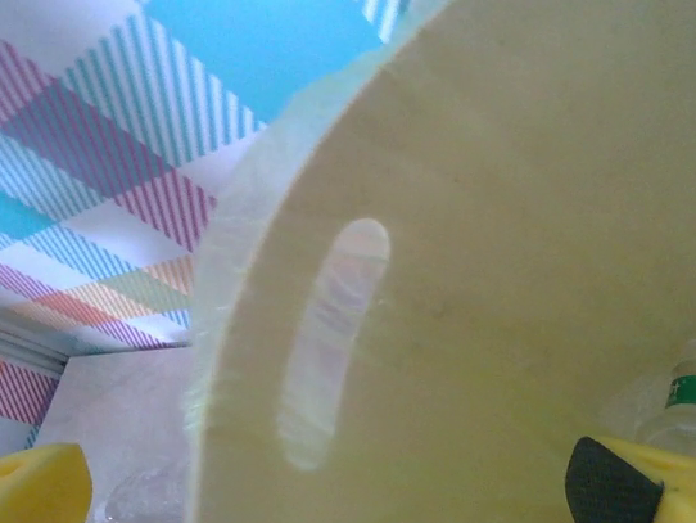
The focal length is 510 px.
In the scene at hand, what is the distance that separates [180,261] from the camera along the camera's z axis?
46.4 cm

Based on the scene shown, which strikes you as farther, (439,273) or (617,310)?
(617,310)

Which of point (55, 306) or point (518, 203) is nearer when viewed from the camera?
point (518, 203)

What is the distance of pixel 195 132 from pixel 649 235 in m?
0.247

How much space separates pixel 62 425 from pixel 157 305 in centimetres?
36.0

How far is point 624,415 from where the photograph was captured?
0.310m

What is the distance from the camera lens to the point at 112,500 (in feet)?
1.725

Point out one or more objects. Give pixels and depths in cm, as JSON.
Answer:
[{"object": "green label", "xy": [692, 397], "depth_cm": 29.7}]

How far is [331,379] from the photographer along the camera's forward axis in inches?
6.68

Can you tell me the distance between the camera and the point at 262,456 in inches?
5.58

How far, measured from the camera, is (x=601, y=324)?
0.890ft

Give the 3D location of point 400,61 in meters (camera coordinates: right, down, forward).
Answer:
(0.016, -0.061, 0.156)

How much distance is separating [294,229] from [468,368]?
11.2 centimetres

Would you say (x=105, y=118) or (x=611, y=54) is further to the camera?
(x=105, y=118)

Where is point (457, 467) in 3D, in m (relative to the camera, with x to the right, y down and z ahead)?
(0.047, 0.088, 0.216)

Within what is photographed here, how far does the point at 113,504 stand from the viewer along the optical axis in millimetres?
520

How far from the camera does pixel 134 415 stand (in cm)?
66.4

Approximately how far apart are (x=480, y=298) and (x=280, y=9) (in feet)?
0.504
